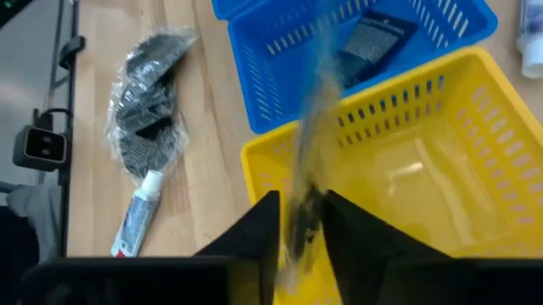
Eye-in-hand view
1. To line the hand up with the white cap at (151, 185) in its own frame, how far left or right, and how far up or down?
left by 0.130 m, then down by 0.068 m
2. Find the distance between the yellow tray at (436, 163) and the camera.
0.186 m
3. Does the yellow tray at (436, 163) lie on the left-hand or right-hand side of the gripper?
right
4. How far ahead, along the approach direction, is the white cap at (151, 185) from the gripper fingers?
0.146 m
